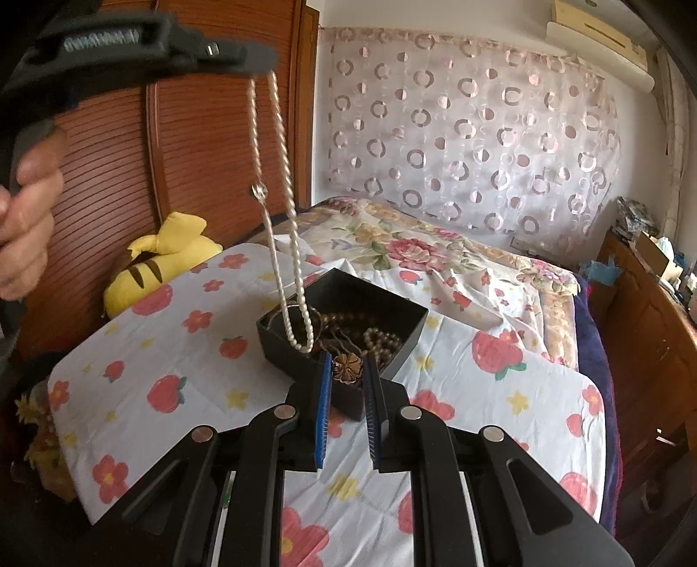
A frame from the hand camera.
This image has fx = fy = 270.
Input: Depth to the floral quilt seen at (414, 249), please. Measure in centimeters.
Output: Around 109.4cm.
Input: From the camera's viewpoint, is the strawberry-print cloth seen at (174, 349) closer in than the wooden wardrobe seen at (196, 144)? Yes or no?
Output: yes
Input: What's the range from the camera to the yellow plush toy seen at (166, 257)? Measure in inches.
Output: I'd say 23.8in.
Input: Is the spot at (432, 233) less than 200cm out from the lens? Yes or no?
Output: yes
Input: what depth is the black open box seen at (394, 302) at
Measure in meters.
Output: Somewhere near 0.296m.
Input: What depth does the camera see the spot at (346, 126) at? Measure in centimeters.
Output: The depth is 184.7cm.
